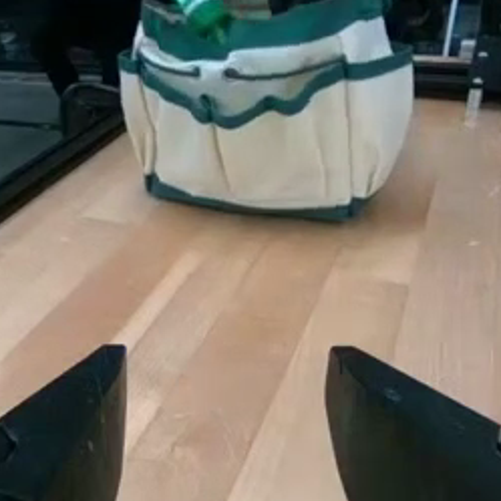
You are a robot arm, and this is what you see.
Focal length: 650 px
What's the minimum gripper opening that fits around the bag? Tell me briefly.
12.2 cm, roughly.

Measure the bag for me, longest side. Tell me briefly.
Around 18.7 cm, longest side.

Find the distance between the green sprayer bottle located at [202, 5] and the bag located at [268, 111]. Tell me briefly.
Roughly 7.8 cm.

